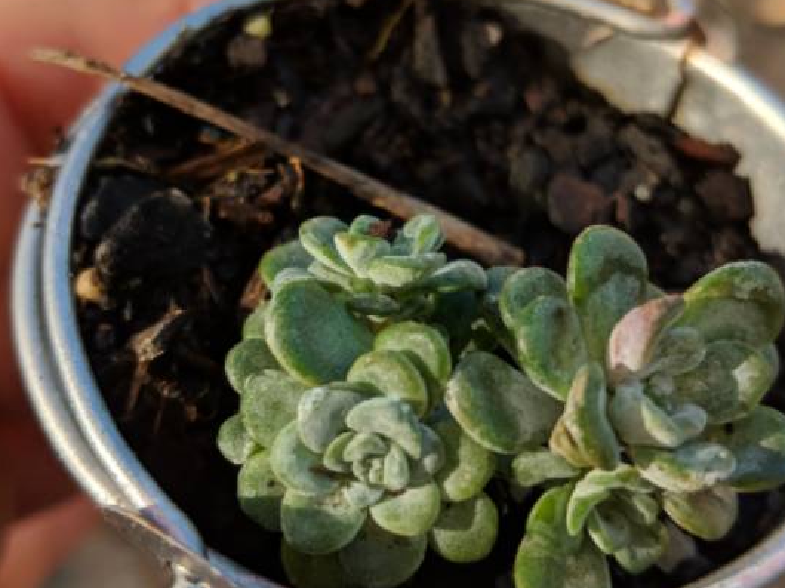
distance camera to the dried twig = 6.5 in
depth separation pixel (596, 283) to pixel (498, 122) = 1.3 in
estimated depth of pixel (702, 182) = 6.8 in
pixel (596, 283) to the dried twig @ (302, 156) dist = 1.4 in
depth reading for pixel (621, 141) = 6.9 in
pixel (621, 141) distance from pixel (498, 122) = 0.5 in
